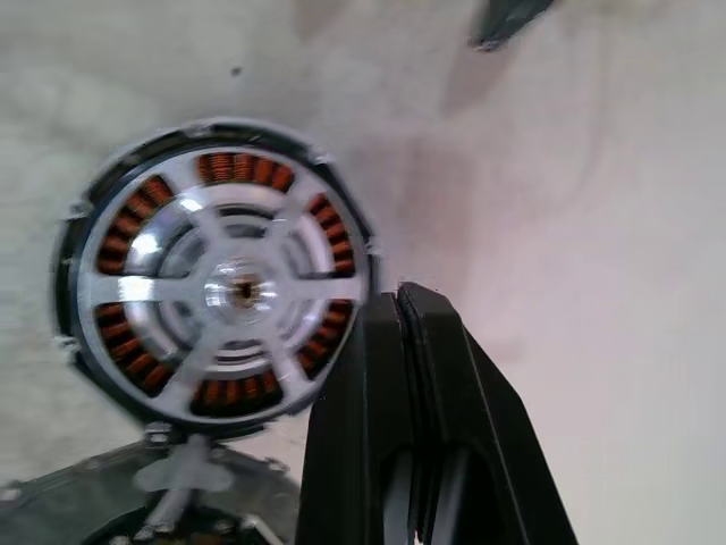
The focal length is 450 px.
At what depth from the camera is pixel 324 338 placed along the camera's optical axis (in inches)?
4.78

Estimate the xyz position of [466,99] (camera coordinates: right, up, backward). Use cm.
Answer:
(4.4, 6.9, -17.9)

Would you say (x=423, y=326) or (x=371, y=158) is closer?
(x=423, y=326)

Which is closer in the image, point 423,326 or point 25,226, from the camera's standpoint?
point 423,326

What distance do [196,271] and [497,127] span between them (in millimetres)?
138

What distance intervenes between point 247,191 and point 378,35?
8.4cm

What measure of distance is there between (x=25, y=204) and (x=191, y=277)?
52mm

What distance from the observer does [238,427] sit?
0.372 ft

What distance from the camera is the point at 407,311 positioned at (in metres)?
0.081

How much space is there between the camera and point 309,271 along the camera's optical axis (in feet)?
0.397

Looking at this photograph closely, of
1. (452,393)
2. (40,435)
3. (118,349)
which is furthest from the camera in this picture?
(40,435)

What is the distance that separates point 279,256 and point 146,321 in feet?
0.123

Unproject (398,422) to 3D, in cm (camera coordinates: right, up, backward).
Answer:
(0.6, -2.1, -6.1)

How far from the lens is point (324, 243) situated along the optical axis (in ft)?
0.403

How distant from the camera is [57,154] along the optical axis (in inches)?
4.89

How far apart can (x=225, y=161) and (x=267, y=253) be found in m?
0.026

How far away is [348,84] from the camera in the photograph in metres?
0.156

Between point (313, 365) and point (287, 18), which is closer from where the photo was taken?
point (313, 365)

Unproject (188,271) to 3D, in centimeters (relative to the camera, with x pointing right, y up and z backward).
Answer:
(-4.3, 0.0, -11.5)

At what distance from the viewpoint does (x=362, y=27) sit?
15.6cm

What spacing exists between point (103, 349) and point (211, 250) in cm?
3.6

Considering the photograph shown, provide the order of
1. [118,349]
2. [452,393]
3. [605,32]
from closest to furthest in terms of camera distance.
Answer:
[452,393] < [118,349] < [605,32]

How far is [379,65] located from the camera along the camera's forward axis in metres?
0.161
